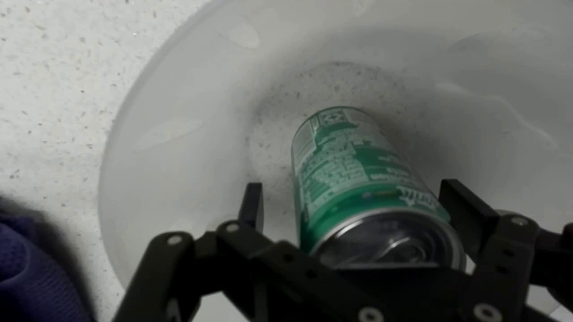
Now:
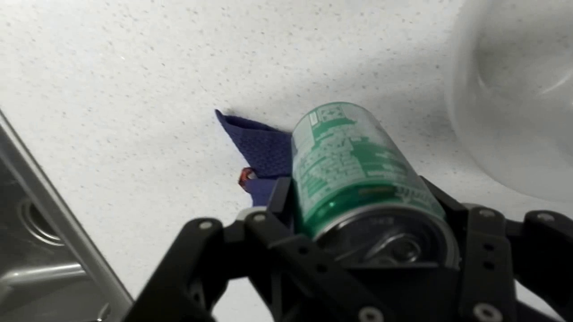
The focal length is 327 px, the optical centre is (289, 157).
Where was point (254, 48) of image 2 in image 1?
out of view
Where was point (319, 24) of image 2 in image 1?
[7, 33]
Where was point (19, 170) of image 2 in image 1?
out of view
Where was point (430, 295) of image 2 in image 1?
on the gripper
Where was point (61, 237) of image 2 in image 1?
out of view
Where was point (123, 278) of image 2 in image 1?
out of view
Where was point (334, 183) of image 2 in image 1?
moved
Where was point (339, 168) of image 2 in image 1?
moved
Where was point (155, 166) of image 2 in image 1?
out of view
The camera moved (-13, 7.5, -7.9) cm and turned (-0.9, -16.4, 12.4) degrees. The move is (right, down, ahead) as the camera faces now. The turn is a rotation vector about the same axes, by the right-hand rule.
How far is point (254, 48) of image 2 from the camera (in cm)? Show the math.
In image 1: out of view, so can't triangulate
Depth by eye ≈ 30.0 cm
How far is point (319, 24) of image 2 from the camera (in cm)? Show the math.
In image 1: (7, 33)
Lens distortion: small
Corrected for the turn = (7, 33) rotated by (0.9, 16.4, -12.4) degrees = (124, 93)
Disparity in x = 124 − 319 = -195 px
Pixels from centre = 124 − 289 = -165 px
Depth = (focal length × move right − pixels from centre × move ahead) / disparity = (327 × (-13) − (-165) × (-7.9)) / (-195) = (-4251 − 1303.5) / (-195) = -5554.5 / (-195) = 28.5 cm
